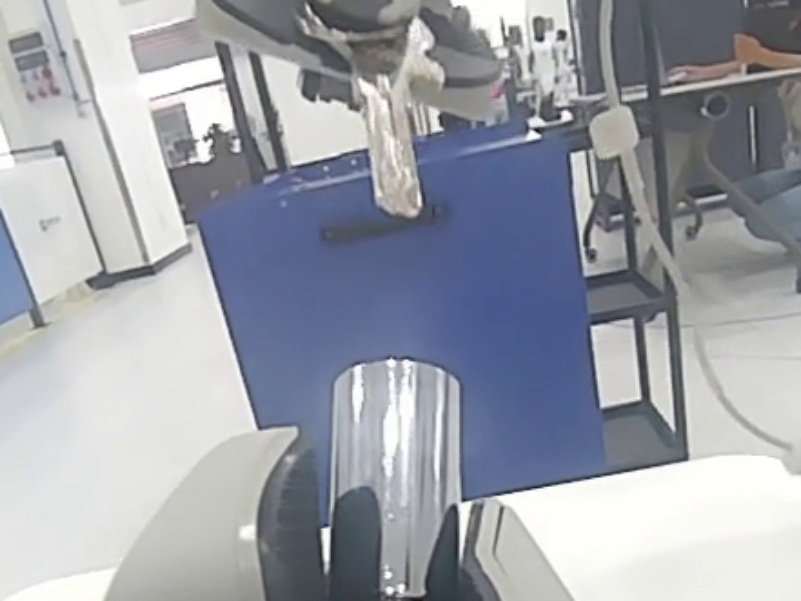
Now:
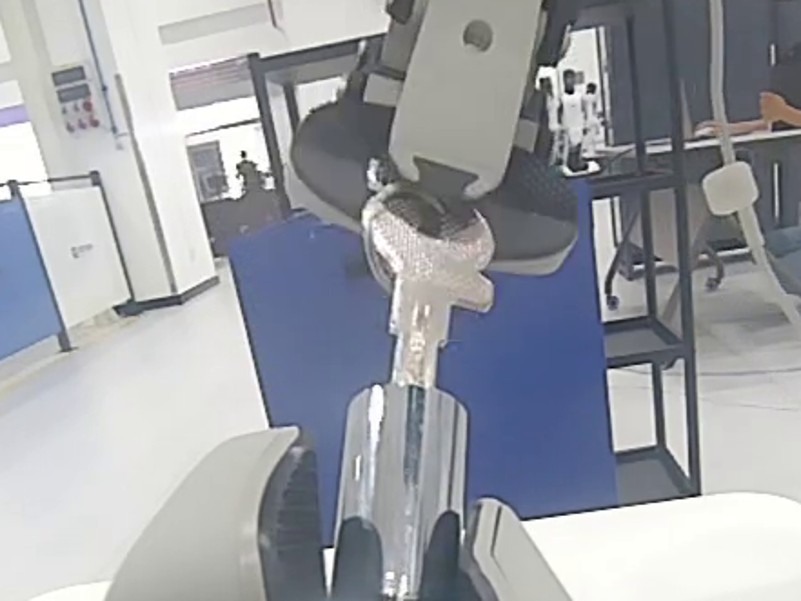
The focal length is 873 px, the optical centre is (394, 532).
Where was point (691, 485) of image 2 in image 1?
[678, 441]
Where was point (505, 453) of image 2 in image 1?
[492, 416]
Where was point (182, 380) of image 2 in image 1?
[158, 352]
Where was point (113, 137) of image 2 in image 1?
[75, 104]
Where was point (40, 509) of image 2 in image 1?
[23, 490]
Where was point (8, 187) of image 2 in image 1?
out of view
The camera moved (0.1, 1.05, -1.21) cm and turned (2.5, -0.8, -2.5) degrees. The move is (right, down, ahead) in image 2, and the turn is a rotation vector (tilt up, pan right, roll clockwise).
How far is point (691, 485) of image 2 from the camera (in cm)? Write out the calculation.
In image 1: (678, 441)
Lens distortion: small
With the camera's turn undone = (678, 441) rotated by (-2.5, 0.8, 2.5) degrees = (693, 492)
Disparity in y = 492 - 485 = 7 px, too small to triangulate
Depth by eye ~ 184.7 cm
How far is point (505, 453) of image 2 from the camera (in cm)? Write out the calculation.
In image 1: (492, 416)
Lens distortion: small
With the camera's turn undone = (492, 416) rotated by (-2.5, 0.8, 2.5) degrees = (508, 459)
Disparity in y = 459 - 453 = 6 px, too small to triangulate
Depth by eye ~ 99.0 cm
